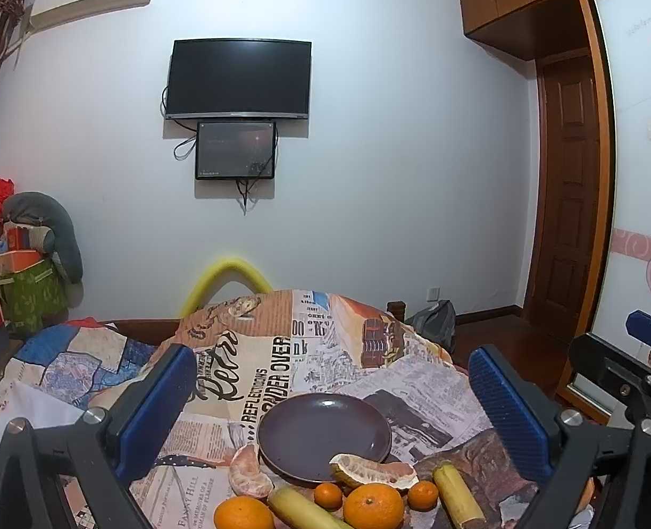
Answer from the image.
Q1. how far away is the desk at pixel (248, 368) from the camera in this shot
A1. 66.7cm

Q2. Need depth of the purple plate at pixel (317, 429) from the camera.
A2. 45.9cm

Q3. Is the point at (531, 431) further away from the camera than the point at (457, 51)? True or false?
A3. false

Q4. Does the point at (369, 387) or the point at (100, 26) sit farther from the camera?
A4. the point at (100, 26)

